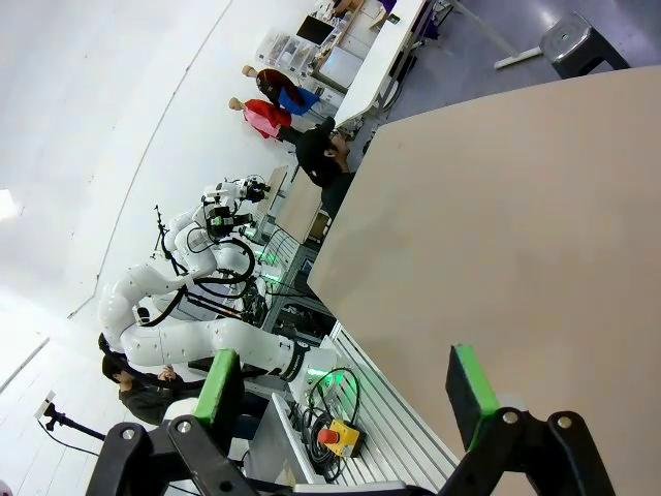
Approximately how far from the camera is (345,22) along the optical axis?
3.66 m

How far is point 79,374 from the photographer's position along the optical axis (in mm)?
2973

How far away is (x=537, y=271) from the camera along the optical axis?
0.45 metres

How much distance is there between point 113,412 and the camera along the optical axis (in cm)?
275.7

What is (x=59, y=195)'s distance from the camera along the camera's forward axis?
385.8 cm

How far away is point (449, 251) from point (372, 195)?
1.524 feet

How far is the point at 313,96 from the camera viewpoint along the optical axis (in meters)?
4.59

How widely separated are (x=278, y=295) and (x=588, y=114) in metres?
1.85

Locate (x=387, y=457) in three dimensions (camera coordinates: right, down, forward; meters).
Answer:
(0.120, 0.446, 0.733)

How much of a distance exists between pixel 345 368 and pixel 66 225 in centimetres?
459.2

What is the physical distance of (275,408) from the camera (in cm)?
125.4

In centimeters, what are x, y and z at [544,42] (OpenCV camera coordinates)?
(91.0, -90.1, 125.3)

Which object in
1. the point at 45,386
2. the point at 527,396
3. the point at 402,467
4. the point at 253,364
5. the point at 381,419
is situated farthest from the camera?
the point at 45,386

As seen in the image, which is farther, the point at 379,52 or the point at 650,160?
the point at 379,52

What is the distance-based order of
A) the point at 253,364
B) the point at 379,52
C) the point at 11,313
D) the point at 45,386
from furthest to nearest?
the point at 11,313, the point at 45,386, the point at 379,52, the point at 253,364

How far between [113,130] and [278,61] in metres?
2.34

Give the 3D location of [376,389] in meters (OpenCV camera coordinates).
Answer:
(0.108, 0.337, 0.888)

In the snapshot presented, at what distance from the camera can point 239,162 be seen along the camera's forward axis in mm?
4851

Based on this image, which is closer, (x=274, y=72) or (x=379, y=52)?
(x=379, y=52)

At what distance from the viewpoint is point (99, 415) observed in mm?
2614

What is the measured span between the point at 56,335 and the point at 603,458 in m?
4.62

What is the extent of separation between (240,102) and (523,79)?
3.67 meters

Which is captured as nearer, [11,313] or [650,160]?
[650,160]
